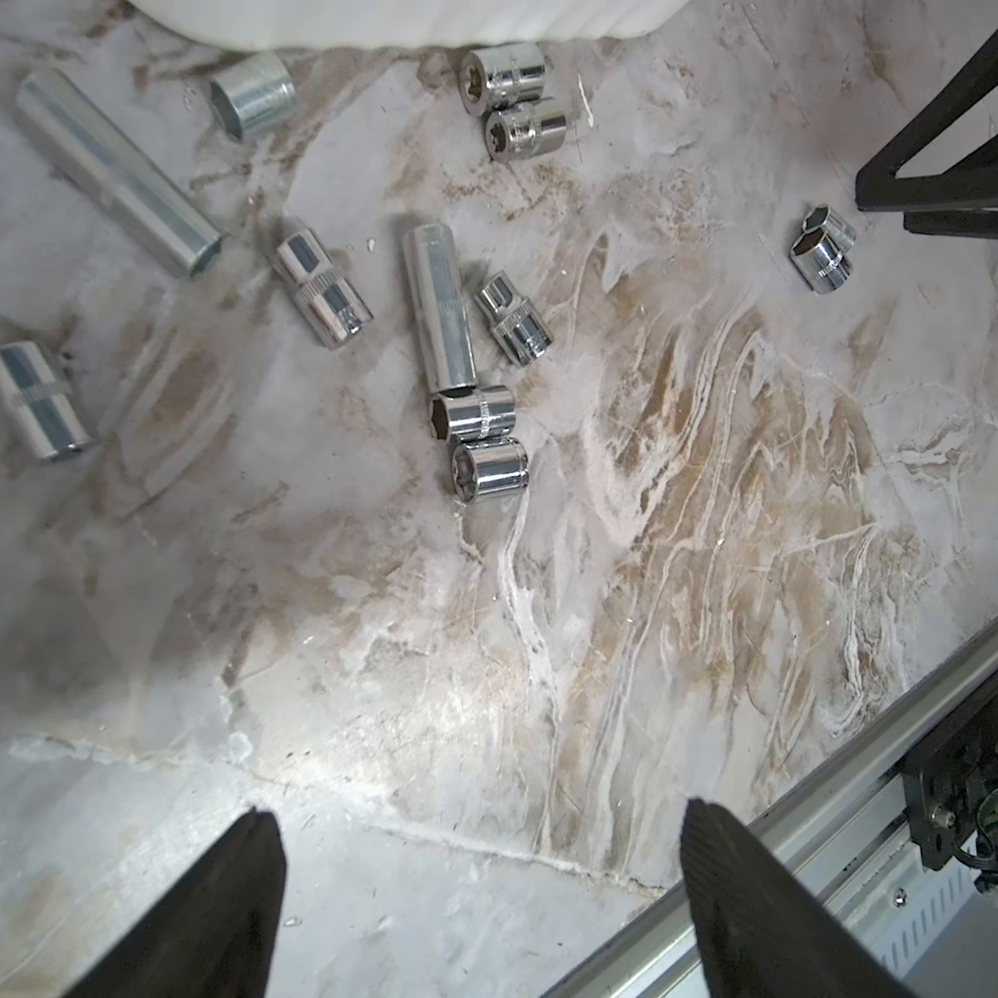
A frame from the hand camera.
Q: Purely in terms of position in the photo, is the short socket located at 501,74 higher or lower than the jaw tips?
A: Higher
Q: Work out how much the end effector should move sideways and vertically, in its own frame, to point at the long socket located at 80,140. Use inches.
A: 3.8 inches to the left / 4.1 inches up
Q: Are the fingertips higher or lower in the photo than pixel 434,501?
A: Lower
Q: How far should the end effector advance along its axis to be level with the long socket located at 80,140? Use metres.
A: Roughly 0.095 metres
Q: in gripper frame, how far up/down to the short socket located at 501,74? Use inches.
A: 5.0 inches up
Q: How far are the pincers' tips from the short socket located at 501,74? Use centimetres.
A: Roughly 20.8 centimetres
